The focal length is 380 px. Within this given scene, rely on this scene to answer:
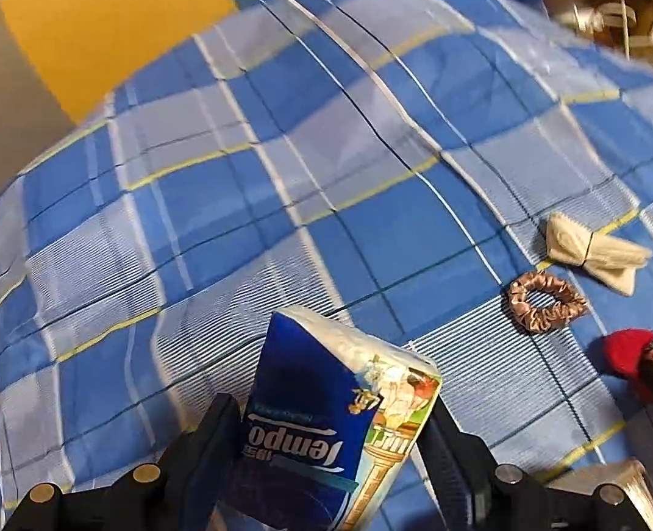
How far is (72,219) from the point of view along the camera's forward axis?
401mm

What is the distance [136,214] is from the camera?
0.404 meters

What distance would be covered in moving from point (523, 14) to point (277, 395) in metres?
0.730

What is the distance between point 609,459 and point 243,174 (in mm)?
470

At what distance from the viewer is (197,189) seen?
417 mm

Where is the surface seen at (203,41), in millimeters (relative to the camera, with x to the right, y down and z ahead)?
(-206, -388, 537)

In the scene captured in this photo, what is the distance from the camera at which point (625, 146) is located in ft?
1.069

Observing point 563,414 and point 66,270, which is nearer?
point 563,414

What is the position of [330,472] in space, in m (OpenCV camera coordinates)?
(0.001, 0.061, 0.099)

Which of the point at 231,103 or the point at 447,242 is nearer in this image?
the point at 447,242

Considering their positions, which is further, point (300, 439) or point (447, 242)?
point (447, 242)

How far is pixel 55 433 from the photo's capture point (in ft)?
1.027

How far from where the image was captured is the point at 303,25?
0.492 meters

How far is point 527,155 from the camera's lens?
1.161 feet

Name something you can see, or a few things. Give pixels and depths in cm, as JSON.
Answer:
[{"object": "tissue pack", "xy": [334, 423], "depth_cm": 10.1}]

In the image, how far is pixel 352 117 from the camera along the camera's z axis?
0.429m

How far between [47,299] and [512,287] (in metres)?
0.513
